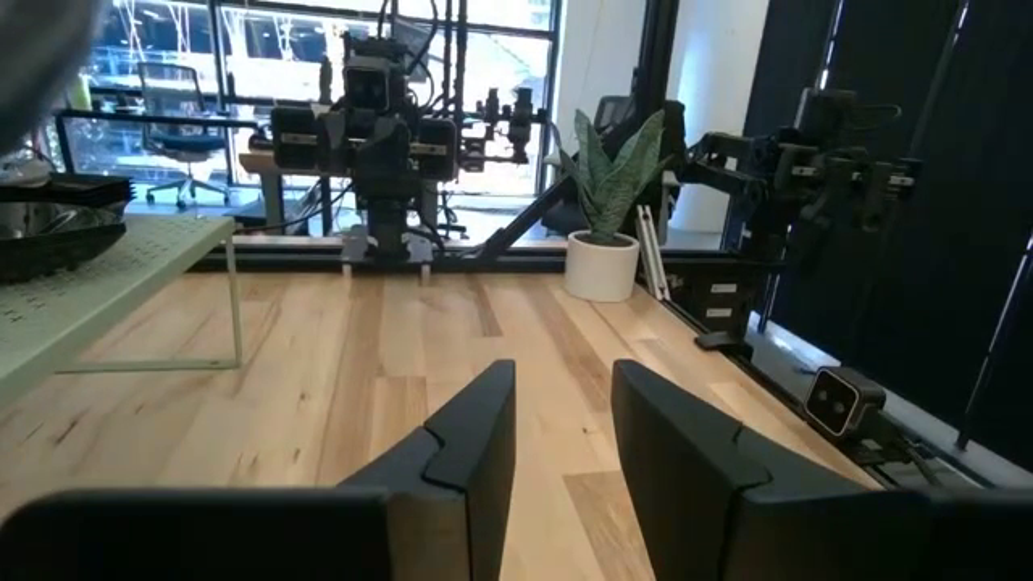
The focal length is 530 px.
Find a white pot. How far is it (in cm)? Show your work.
Location: (601, 265)
Edge pixels: (567, 264), (634, 270)
Span in pixels = sqrt((634 - 567)^2 + (270 - 264)^2) = 67 px
True span: about 8.9 cm
Depth = focal length * true span / span in pixels = 530 * 8.9 / 67 = 70.4 cm
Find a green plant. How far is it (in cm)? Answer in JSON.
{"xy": [610, 179], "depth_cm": 64.7}
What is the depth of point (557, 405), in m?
0.450
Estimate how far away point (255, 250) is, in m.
0.741
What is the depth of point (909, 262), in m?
2.032
